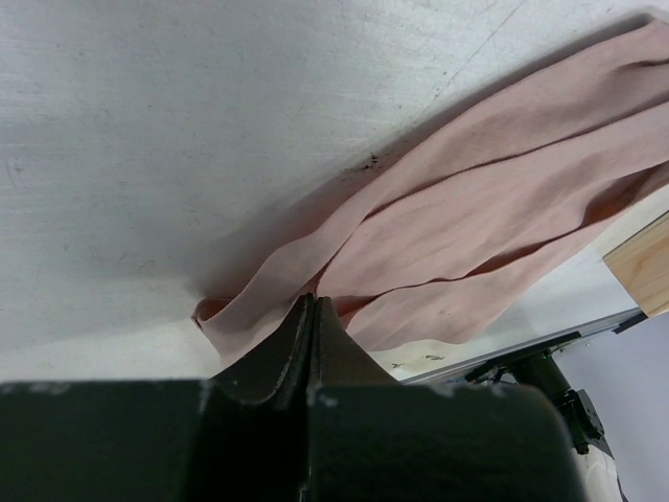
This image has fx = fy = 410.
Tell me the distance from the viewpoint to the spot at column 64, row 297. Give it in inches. 4 inches.
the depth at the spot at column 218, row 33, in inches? 3 inches.
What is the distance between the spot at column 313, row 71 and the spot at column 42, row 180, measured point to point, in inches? 2 inches.
